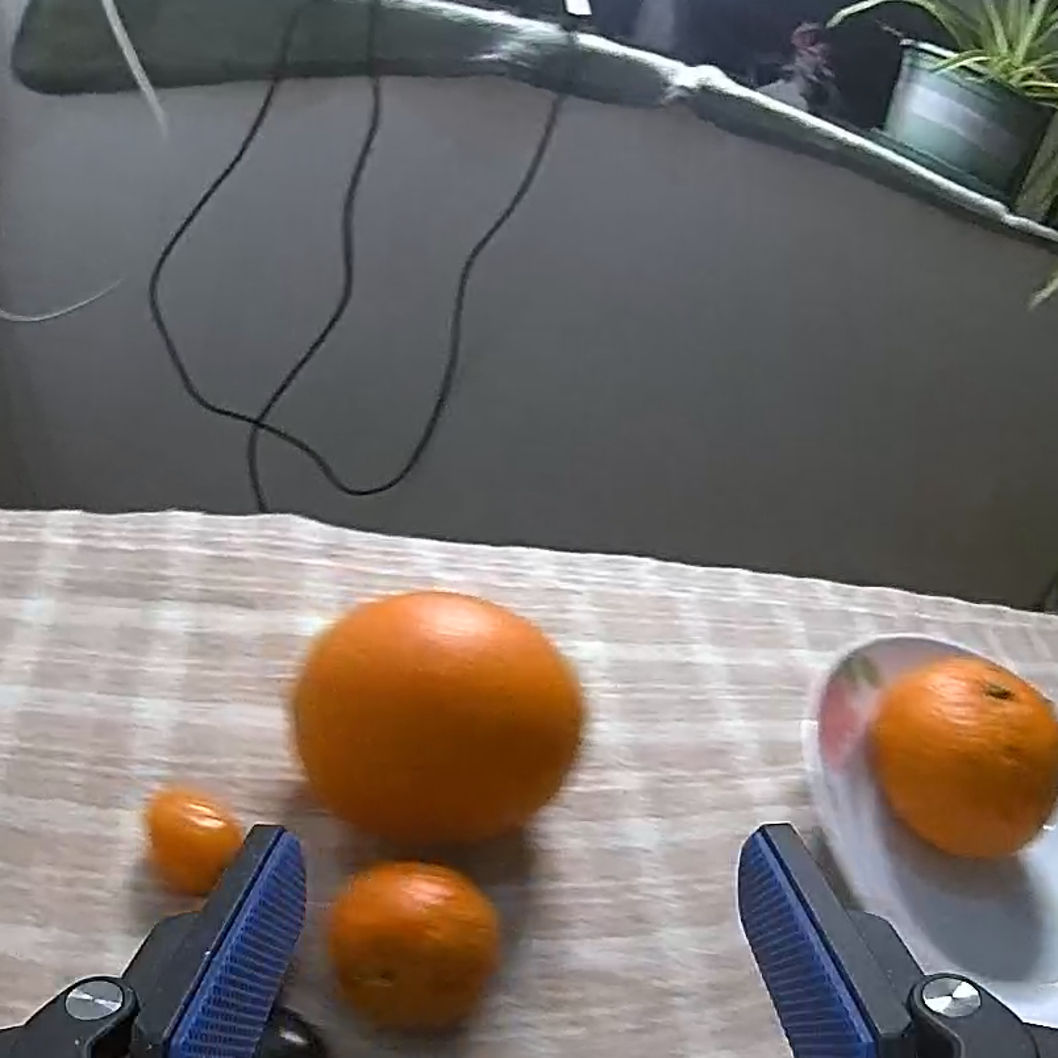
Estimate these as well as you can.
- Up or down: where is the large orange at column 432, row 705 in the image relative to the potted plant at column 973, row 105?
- Down.
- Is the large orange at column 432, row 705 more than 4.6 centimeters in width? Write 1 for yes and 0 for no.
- 1
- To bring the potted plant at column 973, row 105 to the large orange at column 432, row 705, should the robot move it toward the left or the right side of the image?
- Left.
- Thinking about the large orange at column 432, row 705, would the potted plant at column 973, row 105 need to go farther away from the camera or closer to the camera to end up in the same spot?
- Closer.
